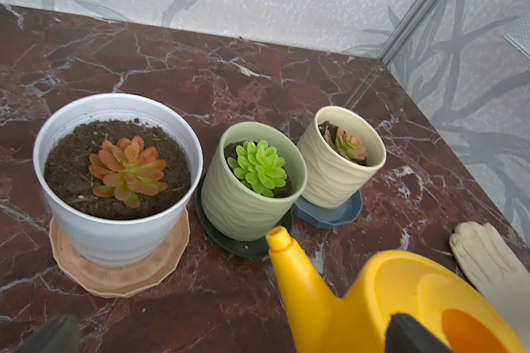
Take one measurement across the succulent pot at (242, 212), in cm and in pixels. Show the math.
Real size ≈ 12.8 cm
Opposite edges: (232, 237), (276, 129)
Size in the image = √((276 − 232)² + (237 − 129)²) = 117 px
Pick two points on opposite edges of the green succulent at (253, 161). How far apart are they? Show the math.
Real size ≈ 6.4 cm
Opposite edges: (235, 148), (284, 184)
Size in the image = √((284 − 235)² + (184 − 148)²) = 61 px
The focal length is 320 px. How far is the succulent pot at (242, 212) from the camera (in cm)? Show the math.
Distance from the camera = focal length × real size / size in the image = 320 × 12.8 / 117 = 35.0 cm
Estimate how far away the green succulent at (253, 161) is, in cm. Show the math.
Distance from the camera = focal length × real size / size in the image = 320 × 6.4 / 61 = 33.6 cm
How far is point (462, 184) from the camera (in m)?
0.617
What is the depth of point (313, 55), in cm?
73.2
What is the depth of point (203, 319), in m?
0.318
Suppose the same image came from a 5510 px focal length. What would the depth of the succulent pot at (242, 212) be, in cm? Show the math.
Distance from the camera = focal length × real size / size in the image = 5510 × 12.8 / 117 = 602.8 cm
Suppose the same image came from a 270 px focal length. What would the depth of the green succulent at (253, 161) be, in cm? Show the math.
Distance from the camera = focal length × real size / size in the image = 270 × 6.4 / 61 = 28.3 cm
